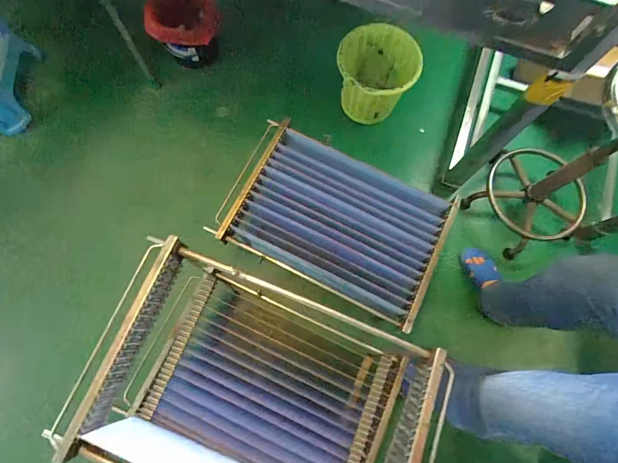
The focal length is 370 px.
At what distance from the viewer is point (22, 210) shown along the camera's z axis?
1388mm

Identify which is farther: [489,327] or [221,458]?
[489,327]

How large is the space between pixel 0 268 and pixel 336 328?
1.33 metres

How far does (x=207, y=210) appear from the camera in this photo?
1619 mm

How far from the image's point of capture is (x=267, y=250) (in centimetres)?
102.3

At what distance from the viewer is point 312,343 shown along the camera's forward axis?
93.9cm

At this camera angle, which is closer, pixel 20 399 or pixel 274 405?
pixel 274 405

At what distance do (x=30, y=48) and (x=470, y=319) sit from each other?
5.294 feet

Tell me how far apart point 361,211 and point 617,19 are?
623 mm

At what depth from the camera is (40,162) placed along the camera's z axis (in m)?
1.34

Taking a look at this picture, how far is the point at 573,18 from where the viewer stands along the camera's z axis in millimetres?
640

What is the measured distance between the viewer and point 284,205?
3.339ft

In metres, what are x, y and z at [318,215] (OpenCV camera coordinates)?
(0.025, -0.045, 1.010)

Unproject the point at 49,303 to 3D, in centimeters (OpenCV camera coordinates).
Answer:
(-108.8, 30.3, 153.8)

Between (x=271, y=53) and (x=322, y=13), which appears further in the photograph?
(x=271, y=53)

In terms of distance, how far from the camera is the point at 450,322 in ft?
3.89

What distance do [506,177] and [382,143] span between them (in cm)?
51.7

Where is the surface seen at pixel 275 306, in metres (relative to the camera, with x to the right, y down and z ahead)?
(-0.088, 0.197, 0.963)

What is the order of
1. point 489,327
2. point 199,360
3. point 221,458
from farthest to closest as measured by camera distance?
point 489,327 > point 199,360 > point 221,458

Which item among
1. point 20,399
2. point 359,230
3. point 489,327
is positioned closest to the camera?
point 359,230

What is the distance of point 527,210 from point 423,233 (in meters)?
0.47

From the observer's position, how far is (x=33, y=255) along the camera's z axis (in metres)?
1.44

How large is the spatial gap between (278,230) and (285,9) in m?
0.61
